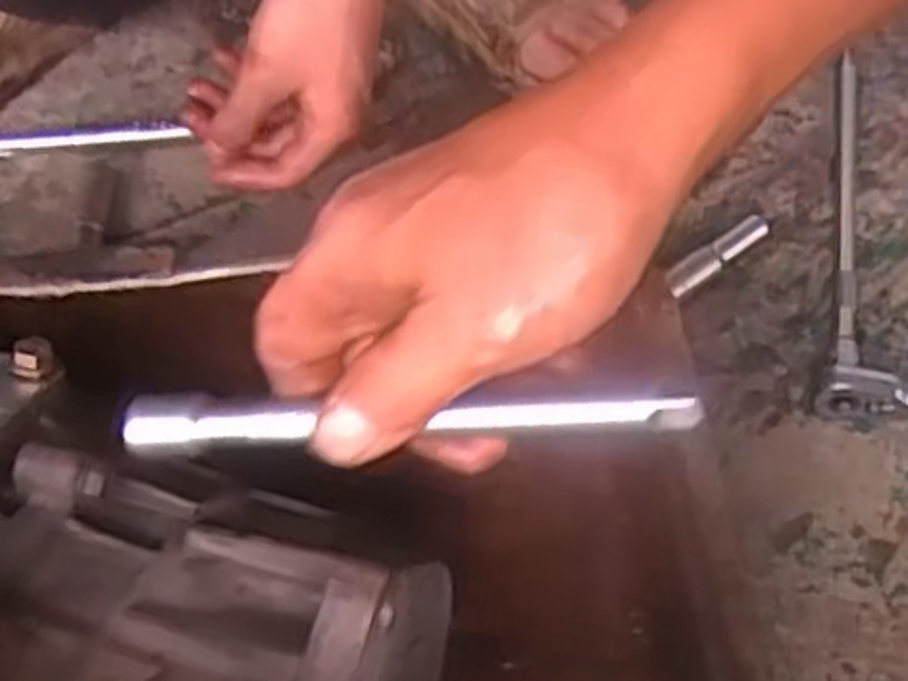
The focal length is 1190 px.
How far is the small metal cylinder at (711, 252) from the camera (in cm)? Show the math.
Opposite edges: (668, 291), (766, 217)
Actual size ≈ 6.8 cm
Size in the image = √((766 - 668)² + (291 - 217)²) = 123 px
Depth = focal length × actual size / size in the image = 1190 × 6.8 / 123 = 65.8 cm
